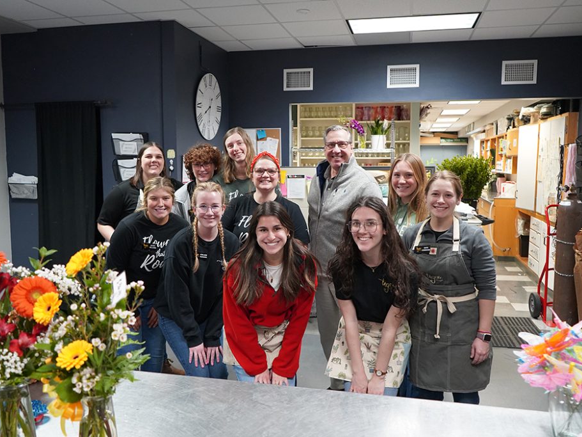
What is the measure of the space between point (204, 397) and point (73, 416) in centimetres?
50

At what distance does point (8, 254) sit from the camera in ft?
16.3

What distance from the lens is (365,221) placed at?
75.3 inches

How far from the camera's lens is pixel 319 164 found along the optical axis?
9.10 ft

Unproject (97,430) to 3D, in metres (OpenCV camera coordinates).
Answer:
(-0.41, 0.45, 1.02)

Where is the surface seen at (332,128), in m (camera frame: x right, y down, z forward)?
(0.22, -0.48, 2.62)

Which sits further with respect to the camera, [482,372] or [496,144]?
[496,144]

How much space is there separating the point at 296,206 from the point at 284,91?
3.46m

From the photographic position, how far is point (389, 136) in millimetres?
6723

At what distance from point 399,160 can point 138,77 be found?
305 centimetres

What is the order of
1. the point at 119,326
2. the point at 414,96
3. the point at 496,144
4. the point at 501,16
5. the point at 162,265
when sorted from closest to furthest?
the point at 119,326 → the point at 162,265 → the point at 501,16 → the point at 414,96 → the point at 496,144

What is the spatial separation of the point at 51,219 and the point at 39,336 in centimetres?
418

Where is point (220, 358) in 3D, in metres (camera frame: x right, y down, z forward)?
(-0.34, 0.66, 2.31)

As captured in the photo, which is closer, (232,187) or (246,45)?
(232,187)

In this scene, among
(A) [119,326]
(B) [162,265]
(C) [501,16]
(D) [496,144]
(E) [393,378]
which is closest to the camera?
(A) [119,326]

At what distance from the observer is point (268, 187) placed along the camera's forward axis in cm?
252

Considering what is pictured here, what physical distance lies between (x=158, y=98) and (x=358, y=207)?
3195mm

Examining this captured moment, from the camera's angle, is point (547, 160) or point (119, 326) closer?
point (119, 326)

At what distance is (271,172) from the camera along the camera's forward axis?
2.50 m

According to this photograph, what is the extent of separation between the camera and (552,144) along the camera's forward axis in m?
5.50

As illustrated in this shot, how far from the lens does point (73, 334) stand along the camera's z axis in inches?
39.3

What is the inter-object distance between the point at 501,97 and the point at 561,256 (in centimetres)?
209

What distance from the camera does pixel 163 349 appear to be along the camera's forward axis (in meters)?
2.64
